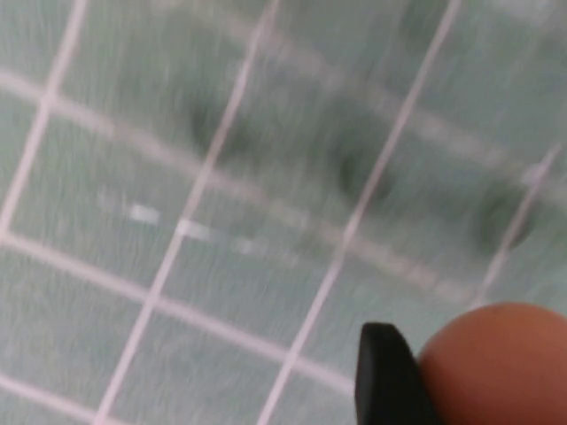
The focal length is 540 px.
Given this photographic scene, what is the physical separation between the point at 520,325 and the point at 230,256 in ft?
0.292

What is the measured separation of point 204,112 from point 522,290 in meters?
0.119

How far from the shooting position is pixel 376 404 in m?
0.084

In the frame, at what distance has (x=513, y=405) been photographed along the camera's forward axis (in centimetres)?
8.7

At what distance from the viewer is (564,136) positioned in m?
0.175

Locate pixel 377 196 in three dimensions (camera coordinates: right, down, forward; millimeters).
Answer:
(30, -9, 169)

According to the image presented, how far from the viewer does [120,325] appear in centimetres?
16.5

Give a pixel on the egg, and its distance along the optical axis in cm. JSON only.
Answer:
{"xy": [501, 359], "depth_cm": 9.3}

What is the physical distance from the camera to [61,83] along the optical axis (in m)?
0.153

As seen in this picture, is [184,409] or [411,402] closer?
[411,402]

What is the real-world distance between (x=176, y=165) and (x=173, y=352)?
0.058 metres

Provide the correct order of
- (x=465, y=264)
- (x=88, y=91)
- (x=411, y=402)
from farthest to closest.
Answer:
(x=465, y=264)
(x=88, y=91)
(x=411, y=402)

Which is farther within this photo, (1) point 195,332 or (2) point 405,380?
(1) point 195,332

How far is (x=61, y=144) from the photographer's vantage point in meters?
0.155

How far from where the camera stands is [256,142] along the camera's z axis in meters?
0.161

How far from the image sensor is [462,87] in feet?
0.554

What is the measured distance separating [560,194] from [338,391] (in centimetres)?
9.7

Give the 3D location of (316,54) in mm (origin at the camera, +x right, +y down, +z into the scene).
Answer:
(10, -50, 160)
